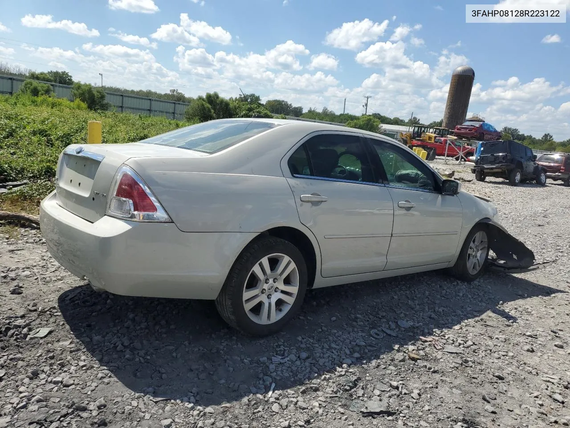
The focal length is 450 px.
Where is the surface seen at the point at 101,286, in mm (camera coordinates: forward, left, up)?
(2922, 1188, -472)

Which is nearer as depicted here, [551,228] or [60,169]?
[60,169]

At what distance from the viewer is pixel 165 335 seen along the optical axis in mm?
3371

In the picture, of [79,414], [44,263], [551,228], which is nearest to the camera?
[79,414]

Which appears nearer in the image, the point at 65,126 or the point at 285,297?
the point at 285,297

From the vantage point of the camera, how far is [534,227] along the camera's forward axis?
10.4 meters

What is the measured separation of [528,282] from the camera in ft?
19.3

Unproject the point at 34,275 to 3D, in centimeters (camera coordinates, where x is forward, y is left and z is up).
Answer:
(408, 226, -56)

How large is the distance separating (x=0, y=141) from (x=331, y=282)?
7394 mm

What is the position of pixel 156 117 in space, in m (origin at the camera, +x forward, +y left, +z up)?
(32.72, 9.29, 7.03)

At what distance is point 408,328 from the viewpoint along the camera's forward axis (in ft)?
13.3

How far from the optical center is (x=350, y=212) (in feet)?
12.6

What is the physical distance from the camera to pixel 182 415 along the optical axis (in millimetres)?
2551

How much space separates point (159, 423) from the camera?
2467 millimetres

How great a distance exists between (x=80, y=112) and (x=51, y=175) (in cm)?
1390

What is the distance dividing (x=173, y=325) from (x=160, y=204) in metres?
1.15

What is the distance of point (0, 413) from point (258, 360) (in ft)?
5.10

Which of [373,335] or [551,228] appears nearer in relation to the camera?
[373,335]

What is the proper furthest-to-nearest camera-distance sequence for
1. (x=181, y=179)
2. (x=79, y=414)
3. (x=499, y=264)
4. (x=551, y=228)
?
(x=551, y=228) > (x=499, y=264) > (x=181, y=179) > (x=79, y=414)

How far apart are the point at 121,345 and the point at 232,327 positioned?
2.68 ft

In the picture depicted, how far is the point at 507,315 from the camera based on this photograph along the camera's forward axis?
4633 millimetres

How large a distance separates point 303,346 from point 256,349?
1.25 feet

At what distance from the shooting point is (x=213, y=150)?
3416mm
